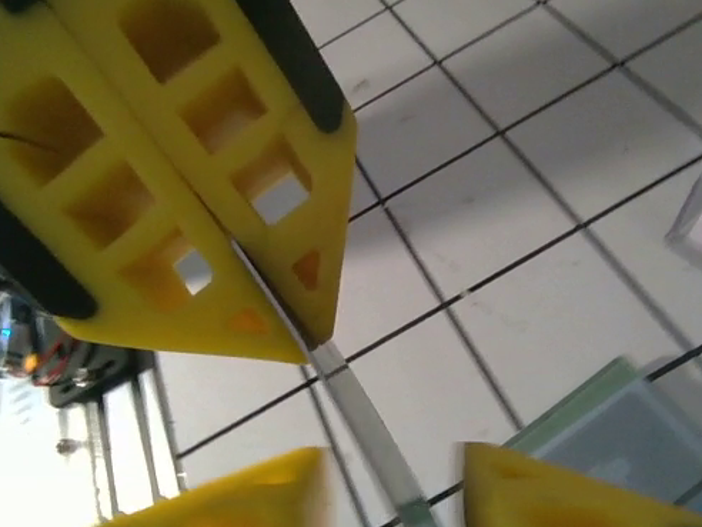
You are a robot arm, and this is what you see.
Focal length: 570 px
Input: So how much further back is the spot at pixel column 410, row 270 than the spot at pixel column 36, row 199, then (inches)? Digits only.
Output: 11.9
Input: Can you tell how much farther the camera is from the spot at pixel column 104, row 377 than from the spot at pixel column 213, row 336 (inches)? Digits only.
Output: 12.8
Input: What's the depth of the spot at pixel column 581, row 224 in this frame (inches)? Digits only.
Output: 13.8
Input: What's the z-distance of the spot at pixel column 233, row 324 from the camera (inches)? Digits only.
Output: 3.5
Input: What distance is there between the spot at pixel column 410, row 270 and the spot at pixel column 83, row 333 (inches)? Digits only.
Output: 12.1
